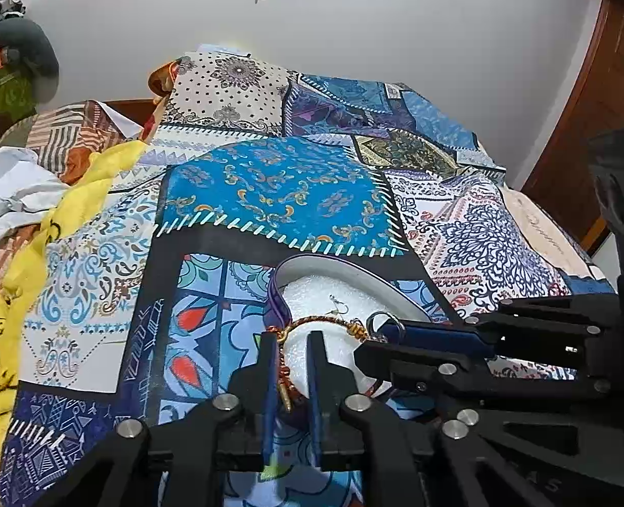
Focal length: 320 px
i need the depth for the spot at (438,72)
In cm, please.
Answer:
136.7 cm.
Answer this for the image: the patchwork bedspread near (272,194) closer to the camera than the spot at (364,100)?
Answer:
yes
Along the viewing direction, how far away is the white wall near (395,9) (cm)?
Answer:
Maybe 110.8 cm.
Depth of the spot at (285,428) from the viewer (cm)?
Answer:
Roughly 14.1 cm from the viewpoint.
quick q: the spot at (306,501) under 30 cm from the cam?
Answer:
yes
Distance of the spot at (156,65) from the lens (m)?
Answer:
Roughly 1.111 m.
